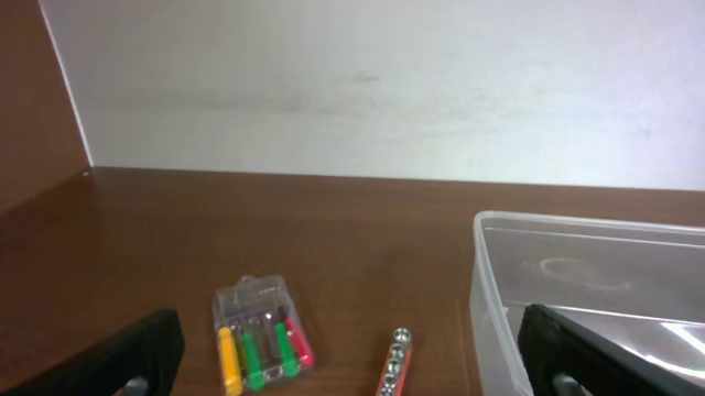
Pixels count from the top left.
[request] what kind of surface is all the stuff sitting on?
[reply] a dark brown tabletop
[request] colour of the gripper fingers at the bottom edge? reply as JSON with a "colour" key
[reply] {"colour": "black"}
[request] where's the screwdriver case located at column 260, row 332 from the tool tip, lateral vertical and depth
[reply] Roughly 8.4 cm to the left, 17.8 cm down and 16.6 cm forward.
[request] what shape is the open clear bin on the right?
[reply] rectangular box
